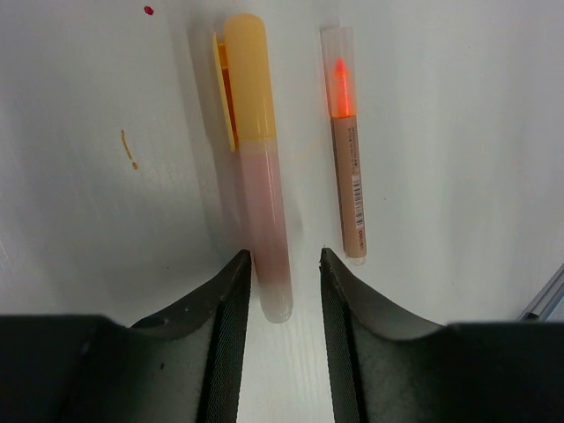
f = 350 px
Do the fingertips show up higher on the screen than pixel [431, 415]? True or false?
True
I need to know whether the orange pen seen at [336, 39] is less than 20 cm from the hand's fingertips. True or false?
True
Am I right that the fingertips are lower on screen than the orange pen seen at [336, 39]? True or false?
True
